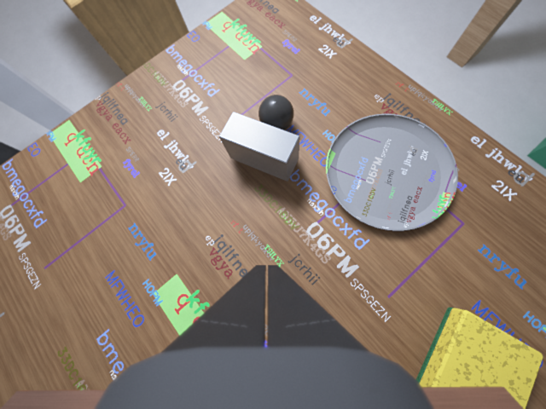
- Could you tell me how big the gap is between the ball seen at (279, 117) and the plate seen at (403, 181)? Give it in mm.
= 51
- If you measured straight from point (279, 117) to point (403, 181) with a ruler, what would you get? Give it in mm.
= 148
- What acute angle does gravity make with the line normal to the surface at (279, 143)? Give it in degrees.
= 0
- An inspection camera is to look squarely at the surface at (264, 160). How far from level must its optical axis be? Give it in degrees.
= 0
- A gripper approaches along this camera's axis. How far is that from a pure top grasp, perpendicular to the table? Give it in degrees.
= 17
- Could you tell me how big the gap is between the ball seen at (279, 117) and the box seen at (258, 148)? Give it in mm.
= 12
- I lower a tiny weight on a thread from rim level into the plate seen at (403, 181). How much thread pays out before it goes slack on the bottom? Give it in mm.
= 7
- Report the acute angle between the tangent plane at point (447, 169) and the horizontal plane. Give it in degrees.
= 29
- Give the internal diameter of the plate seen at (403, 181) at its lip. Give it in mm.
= 130
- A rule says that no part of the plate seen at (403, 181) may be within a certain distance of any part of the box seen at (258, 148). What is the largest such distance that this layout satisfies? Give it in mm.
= 30
